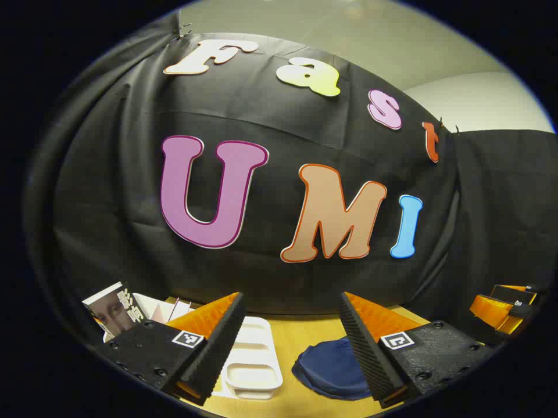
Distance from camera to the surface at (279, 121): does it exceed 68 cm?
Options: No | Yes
No
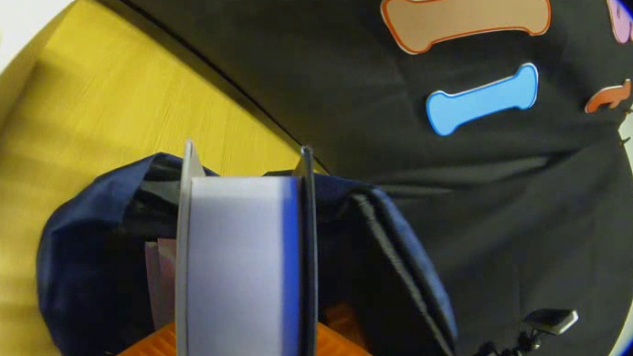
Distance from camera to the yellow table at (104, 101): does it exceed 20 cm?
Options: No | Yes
Yes
